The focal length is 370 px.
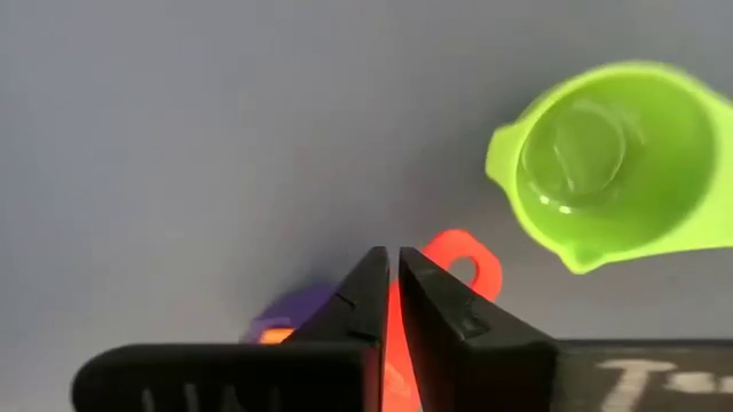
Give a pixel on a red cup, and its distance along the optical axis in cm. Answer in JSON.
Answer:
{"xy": [460, 260], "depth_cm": 17.2}

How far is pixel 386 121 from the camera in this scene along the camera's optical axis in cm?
16.2

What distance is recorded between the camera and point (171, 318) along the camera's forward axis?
215mm

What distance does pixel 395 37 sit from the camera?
152 millimetres

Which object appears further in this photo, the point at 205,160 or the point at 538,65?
the point at 205,160

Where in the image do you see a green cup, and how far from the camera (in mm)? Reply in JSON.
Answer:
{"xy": [619, 155], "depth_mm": 145}

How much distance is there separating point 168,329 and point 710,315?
27.5 cm

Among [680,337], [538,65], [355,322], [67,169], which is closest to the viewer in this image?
[355,322]

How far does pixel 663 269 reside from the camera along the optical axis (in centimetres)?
16.2

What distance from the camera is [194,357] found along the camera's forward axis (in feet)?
0.112

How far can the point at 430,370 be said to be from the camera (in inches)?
2.92

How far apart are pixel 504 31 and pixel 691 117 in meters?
0.069

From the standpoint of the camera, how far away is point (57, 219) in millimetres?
209

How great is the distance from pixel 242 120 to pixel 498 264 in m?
0.136

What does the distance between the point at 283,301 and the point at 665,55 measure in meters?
0.198

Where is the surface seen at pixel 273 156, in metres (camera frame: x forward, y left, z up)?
(0.176, 0.043, 0.024)

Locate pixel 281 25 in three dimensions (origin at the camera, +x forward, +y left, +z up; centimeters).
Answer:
(15.8, 3.6, 7.7)

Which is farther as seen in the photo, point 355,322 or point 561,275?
point 561,275

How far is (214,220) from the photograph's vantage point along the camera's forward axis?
0.628 ft
